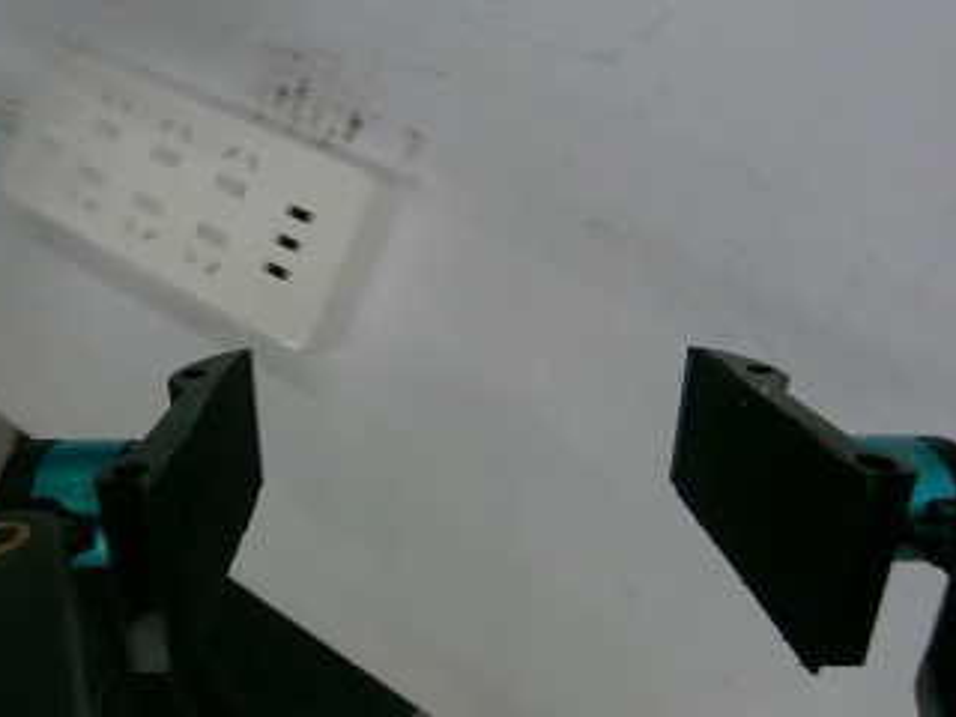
How far back from the lens is the power strip, in millimeters?
It's 305 millimeters away.
Determine the physical width of the power strip. [millimeters]
Around 90 millimeters, I'd say.
